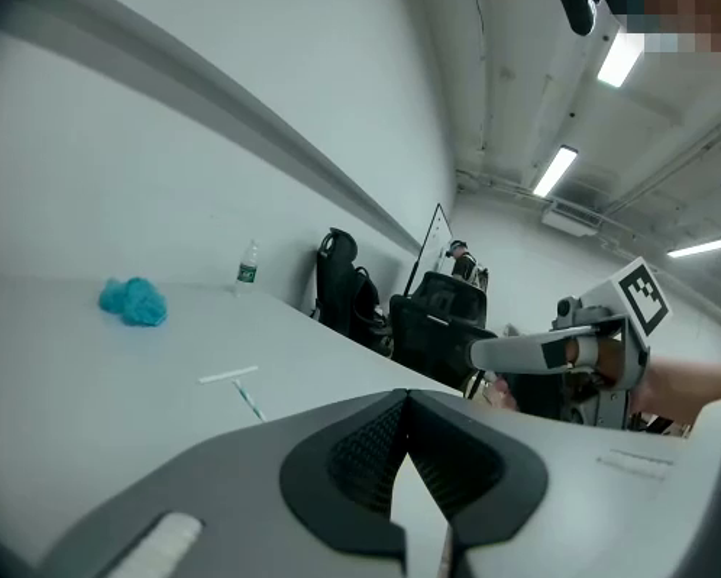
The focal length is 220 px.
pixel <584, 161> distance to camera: 5.7 ft.
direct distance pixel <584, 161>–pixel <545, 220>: 4.7 ft.
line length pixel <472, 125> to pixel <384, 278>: 7.6 ft.
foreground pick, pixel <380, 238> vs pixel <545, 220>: Pixel <380, 238>.
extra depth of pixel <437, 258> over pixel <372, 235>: 1.1 ft.
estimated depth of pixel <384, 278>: 9.0 ft.
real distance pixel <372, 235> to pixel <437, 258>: 2.9 ft.
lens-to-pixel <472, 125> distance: 7.1 ft.
